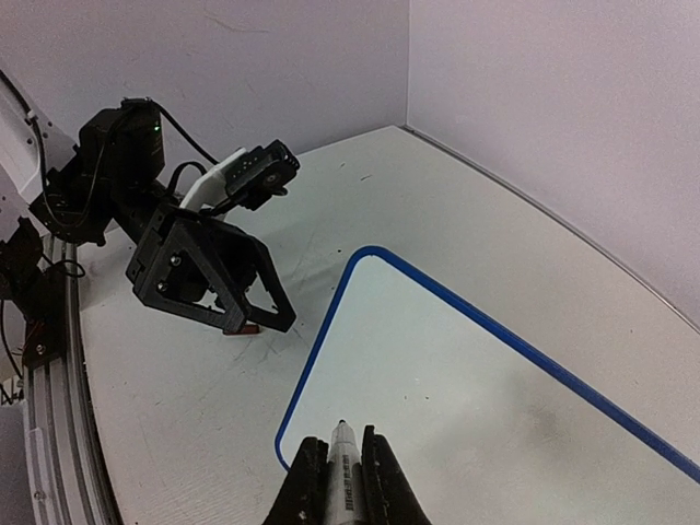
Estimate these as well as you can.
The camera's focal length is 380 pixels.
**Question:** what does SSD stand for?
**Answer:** Solid-state drive

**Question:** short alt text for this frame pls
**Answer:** Gripper holding marker over whiteboard, second robot arm nearby

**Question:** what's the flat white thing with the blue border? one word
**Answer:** Whiteboard

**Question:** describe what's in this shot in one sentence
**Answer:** A black gripper holds a marker over a blue-edged whiteboard on a white table, with another black robot arm at the left.

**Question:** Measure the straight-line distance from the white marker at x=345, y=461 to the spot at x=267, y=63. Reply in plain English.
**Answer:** Around 0.664m, point to point.

